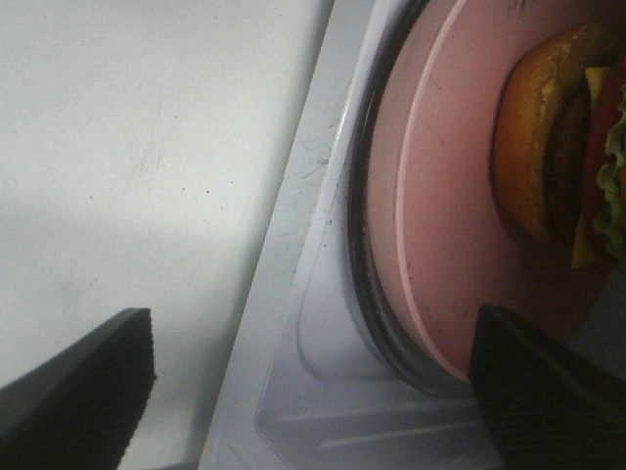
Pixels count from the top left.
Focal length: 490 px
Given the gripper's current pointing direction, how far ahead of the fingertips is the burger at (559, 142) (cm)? Approximately 10.7 cm.
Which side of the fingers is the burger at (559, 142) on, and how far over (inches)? 4.3 in to the right, roughly.
